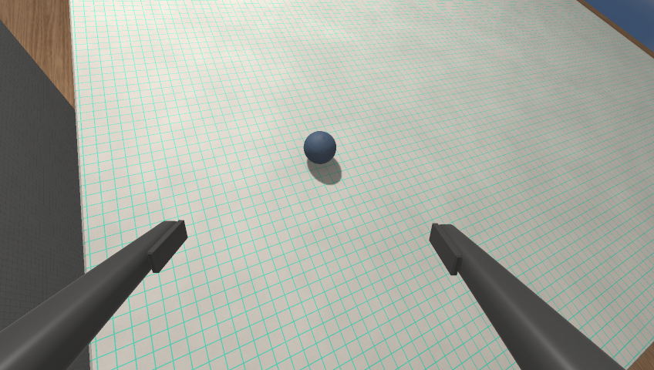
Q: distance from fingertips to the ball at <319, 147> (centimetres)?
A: 12.2 cm
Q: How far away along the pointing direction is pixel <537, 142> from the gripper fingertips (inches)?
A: 8.7 in
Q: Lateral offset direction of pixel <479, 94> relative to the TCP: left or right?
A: right
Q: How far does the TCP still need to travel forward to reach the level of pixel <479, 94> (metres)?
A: 0.266 m
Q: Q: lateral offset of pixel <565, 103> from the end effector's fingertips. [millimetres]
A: right by 335 mm
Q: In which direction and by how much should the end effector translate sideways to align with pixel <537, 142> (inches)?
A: right by 10.0 in
